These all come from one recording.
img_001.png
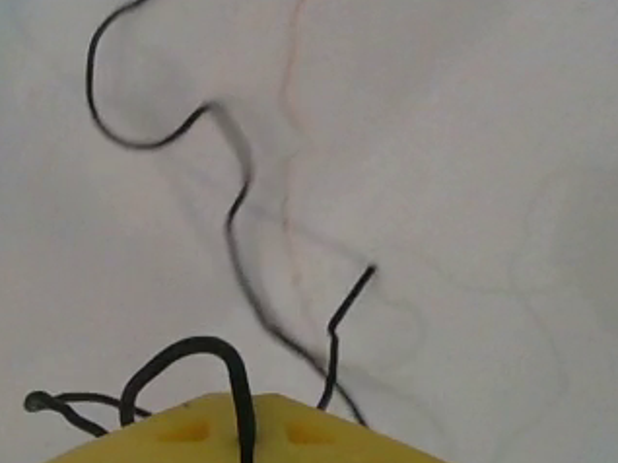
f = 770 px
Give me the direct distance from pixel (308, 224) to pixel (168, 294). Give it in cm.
Roughly 5.0 centimetres
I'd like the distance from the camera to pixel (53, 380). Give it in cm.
Roughly 24.0 centimetres
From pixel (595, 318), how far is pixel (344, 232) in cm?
Roughly 5.4 centimetres
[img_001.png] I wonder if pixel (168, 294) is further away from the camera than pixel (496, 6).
Yes
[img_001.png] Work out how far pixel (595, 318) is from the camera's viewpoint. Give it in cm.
Roughly 15.0 centimetres
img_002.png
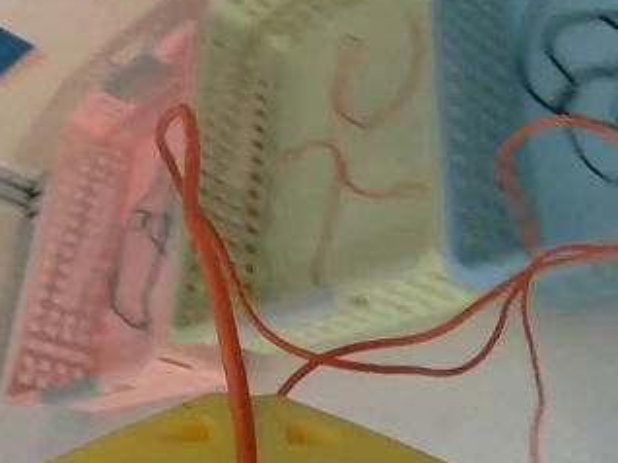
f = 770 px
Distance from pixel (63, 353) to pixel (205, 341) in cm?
Roughly 24.3 centimetres
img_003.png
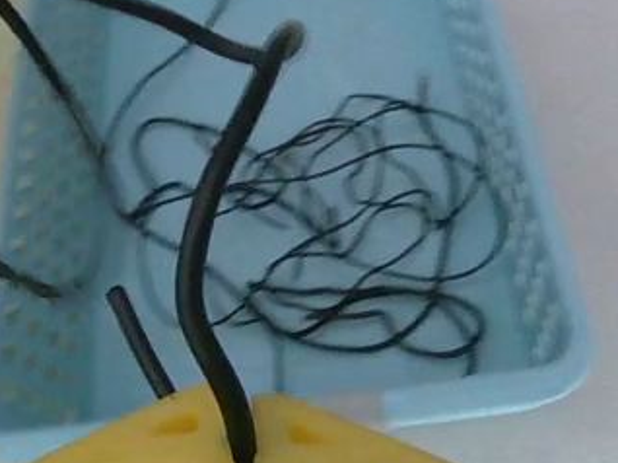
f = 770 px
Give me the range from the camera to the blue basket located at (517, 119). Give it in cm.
Roughly 27.4 centimetres
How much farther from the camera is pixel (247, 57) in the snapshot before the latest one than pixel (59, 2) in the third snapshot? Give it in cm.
23.2 centimetres
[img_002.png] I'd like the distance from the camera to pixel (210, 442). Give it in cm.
Roughly 8.0 centimetres
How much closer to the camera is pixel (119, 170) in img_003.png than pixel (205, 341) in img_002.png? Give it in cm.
6.9 centimetres
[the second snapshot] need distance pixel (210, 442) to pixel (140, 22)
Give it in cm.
Roughly 68.3 centimetres
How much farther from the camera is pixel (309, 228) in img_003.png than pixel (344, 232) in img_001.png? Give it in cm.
18.6 centimetres
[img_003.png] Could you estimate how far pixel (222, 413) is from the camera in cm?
Roughly 8.1 centimetres
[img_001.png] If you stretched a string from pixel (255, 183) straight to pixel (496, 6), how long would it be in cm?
Roughly 7.0 centimetres
